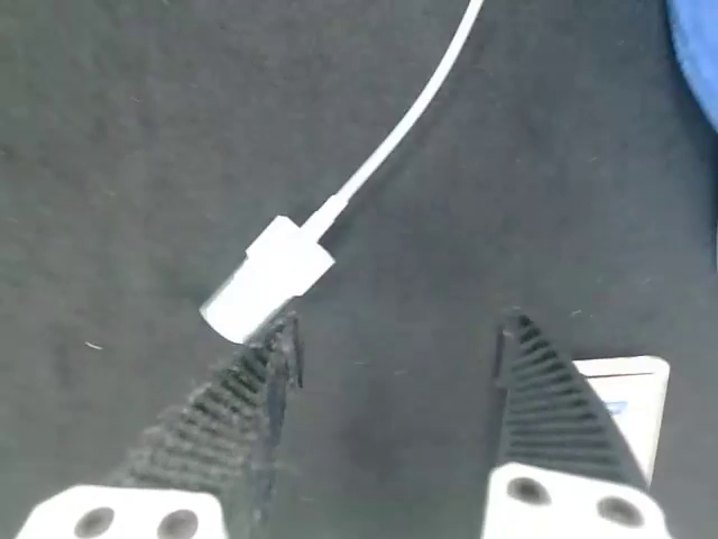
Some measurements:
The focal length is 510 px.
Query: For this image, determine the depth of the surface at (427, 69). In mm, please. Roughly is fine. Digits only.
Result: 183
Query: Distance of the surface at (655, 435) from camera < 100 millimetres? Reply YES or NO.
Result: NO
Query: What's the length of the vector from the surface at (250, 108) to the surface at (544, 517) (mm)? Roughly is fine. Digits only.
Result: 146
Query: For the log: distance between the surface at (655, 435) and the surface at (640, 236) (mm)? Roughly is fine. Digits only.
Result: 93
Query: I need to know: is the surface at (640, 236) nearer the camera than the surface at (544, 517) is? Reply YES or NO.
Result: NO
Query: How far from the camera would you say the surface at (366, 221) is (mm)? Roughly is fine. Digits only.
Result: 187
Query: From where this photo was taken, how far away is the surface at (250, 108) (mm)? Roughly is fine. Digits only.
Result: 170
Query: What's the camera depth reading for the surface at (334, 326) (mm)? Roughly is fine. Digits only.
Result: 190
